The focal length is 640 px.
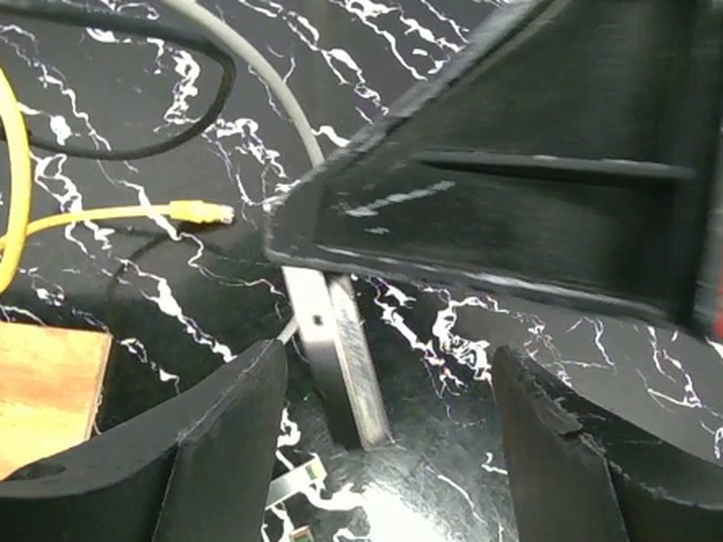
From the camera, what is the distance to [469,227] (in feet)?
0.38

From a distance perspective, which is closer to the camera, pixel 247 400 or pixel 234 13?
pixel 247 400

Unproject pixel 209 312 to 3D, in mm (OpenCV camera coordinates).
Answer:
(-106, 29, 454)

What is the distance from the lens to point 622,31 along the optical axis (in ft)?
0.34

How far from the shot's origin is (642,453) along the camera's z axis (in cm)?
8.5

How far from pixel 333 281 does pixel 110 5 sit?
0.49m

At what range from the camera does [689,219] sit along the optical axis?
91mm

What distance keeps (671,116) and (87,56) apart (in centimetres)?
51.3

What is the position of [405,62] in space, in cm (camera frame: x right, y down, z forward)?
(3.7, -17.4, 53.3)

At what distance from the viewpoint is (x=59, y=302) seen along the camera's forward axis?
0.45 meters

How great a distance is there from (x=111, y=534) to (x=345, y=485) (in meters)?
0.38

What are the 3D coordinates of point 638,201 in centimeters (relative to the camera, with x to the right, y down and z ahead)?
(4.6, -1.1, 10.3)

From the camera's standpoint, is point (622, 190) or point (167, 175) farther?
point (167, 175)

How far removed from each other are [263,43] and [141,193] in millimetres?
162

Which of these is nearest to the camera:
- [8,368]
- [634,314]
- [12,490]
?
[12,490]

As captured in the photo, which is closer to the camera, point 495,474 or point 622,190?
point 622,190

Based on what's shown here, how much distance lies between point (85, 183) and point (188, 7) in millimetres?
281

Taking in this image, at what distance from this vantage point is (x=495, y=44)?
112 mm

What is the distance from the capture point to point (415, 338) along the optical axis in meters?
0.46

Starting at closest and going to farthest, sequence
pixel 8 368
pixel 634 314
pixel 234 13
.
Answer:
pixel 634 314 < pixel 8 368 < pixel 234 13

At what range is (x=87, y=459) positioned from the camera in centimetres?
8.2

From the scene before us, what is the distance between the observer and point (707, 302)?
0.09 meters

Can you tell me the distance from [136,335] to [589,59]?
1.306ft
